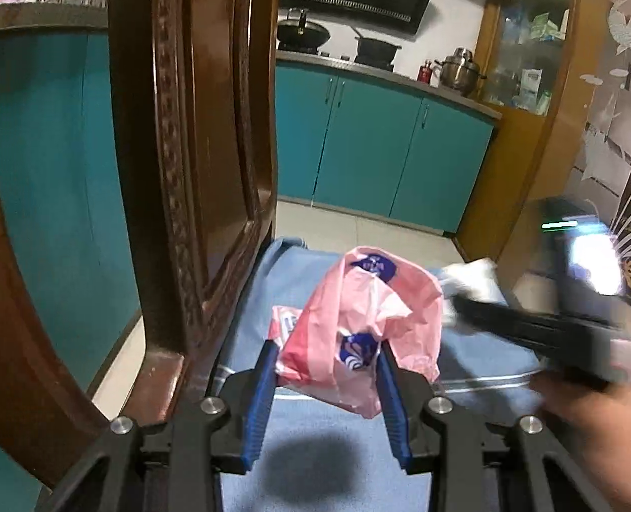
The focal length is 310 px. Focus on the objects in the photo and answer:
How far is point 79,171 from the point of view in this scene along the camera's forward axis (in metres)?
0.427

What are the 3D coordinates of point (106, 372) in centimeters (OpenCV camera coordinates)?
(-53.2, 28.6, 60.7)

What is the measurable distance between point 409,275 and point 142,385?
0.146m

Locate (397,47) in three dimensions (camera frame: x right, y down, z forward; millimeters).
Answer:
(434, -1147, 1362)

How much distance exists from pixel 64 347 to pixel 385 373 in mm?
643

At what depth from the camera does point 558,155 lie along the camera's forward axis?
2.850 ft

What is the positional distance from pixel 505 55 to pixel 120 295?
216.2cm

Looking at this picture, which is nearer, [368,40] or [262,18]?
[262,18]

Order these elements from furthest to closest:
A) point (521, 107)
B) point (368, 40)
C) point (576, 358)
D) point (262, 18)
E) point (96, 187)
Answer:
point (368, 40), point (521, 107), point (96, 187), point (262, 18), point (576, 358)

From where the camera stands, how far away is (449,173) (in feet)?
4.881

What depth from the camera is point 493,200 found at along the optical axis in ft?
4.372

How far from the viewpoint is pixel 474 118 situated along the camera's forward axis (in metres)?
1.315

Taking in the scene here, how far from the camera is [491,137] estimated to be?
1.397 metres

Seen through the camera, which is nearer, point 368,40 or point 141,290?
point 141,290

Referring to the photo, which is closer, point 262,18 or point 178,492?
point 178,492

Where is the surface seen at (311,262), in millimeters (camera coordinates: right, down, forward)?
(-5, 9, 439)

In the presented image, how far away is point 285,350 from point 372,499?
6.61 inches

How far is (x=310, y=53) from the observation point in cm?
139.0

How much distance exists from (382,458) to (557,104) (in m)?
1.363

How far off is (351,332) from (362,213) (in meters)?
1.582

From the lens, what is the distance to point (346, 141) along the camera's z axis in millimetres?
1454

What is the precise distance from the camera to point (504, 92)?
1.333 metres

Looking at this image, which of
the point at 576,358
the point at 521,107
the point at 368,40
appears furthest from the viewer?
the point at 368,40
